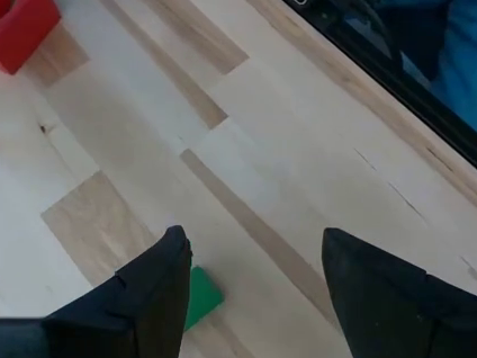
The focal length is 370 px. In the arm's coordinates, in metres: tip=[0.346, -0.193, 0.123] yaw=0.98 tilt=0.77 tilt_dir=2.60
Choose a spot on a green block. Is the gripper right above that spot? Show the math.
Green block: pixel (205, 294)
Spot straight below the gripper: (249, 294)
Gap right in the image ≈ -0.024 m
Gap up in the image ≈ -0.002 m
Image right, in the arm's axes = (cos(yaw), sin(yaw)) = (cos(0.98), sin(0.98)) = (0.557, 0.830)
Image up, in the arm's axes = (-sin(yaw), cos(yaw)) = (-0.830, 0.557)
Move = gap right × image right + gap up × image up = -0.024 × (0.557, 0.830) + (-0.002) × (-0.830, 0.557) = (-0.012, -0.021) m
New position = tip + move = (0.346, -0.193) + (-0.012, -0.021) = (0.334, -0.214) m
Distance to move = √((-0.012)² + (-0.021)²) = 0.024 m
Lined up (within 0.02 m)? 0.024 ≥ 0.02, so no
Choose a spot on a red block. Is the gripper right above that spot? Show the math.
Red block: pixel (2, 41)
Spot straight below the gripper: (249, 294)
Gap right in the image ≈ -0.158 m
Gap up in the image ≈ 0.154 m
Image right, in the arm's axes = (cos(yaw), sin(yaw)) = (cos(0.98), sin(0.98)) = (0.557, 0.830)
Image up, in the arm's axes = (-sin(yaw), cos(yaw)) = (-0.830, 0.557)
Move = gap right × image right + gap up × image up = -0.158 × (0.557, 0.830) + 0.154 × (-0.830, 0.557) = (-0.216, -0.045) m
New position = tip + move = (0.346, -0.193) + (-0.216, -0.045) = (0.130, -0.238) m
Distance to move = √((-0.216)² + (-0.045)²) = 0.221 m
Lined up (within 0.02 m)? 0.221 ≥ 0.02, so no
